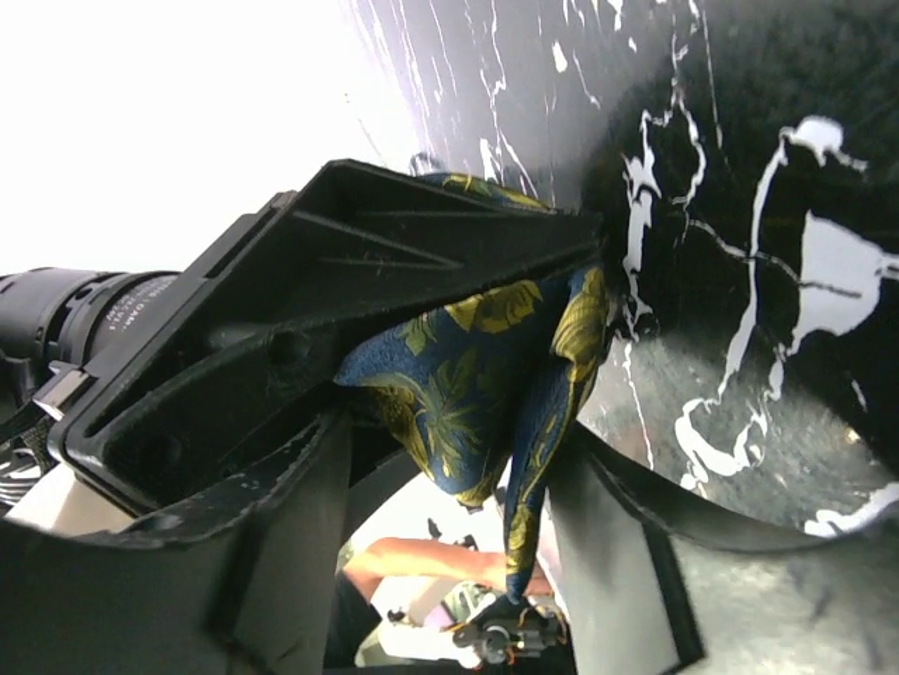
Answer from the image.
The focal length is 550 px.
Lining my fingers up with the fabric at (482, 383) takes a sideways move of 0.8 centimeters right.
